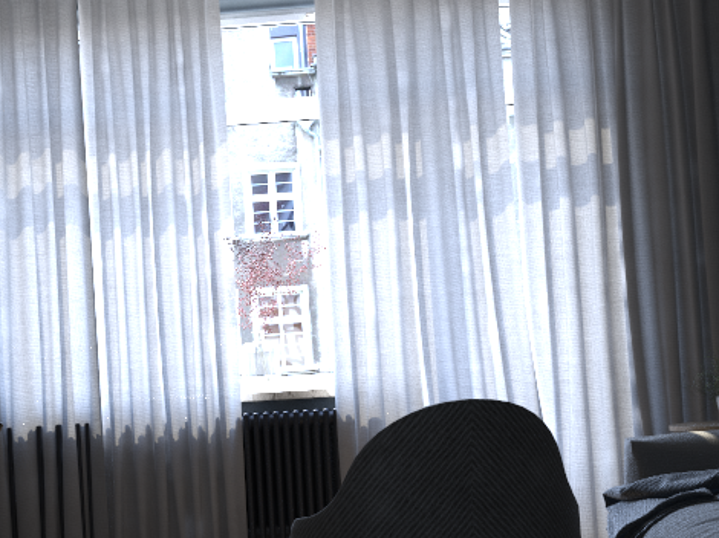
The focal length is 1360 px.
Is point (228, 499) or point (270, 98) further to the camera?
point (270, 98)

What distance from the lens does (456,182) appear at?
20.3 feet

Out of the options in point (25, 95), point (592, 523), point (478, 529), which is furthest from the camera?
point (25, 95)

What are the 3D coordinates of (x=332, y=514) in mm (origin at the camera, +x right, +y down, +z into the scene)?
(-55, 503, 2757)

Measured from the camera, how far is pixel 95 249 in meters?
6.28

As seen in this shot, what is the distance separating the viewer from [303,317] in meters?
6.59

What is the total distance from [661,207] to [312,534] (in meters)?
3.67

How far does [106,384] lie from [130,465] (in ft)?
1.28

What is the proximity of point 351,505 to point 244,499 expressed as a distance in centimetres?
353

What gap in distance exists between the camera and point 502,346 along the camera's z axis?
6.05 metres

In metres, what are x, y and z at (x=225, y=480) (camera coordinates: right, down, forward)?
(-0.61, 0.96, 6.12)

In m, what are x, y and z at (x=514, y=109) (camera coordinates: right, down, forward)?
(0.71, -0.73, 6.22)

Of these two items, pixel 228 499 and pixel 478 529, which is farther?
pixel 228 499

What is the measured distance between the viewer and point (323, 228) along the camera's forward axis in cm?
662

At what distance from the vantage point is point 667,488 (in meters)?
4.44

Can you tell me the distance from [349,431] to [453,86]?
164 centimetres

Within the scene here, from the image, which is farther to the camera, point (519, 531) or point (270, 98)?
point (270, 98)

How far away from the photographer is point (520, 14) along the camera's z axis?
6.24m

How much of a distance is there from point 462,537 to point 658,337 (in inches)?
142

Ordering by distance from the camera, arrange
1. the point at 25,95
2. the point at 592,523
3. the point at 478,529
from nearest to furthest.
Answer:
the point at 478,529 < the point at 592,523 < the point at 25,95

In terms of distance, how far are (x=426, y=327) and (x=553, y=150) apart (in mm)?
981

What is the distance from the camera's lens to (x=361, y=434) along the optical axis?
6.09 meters

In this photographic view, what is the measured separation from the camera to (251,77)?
22.0 feet
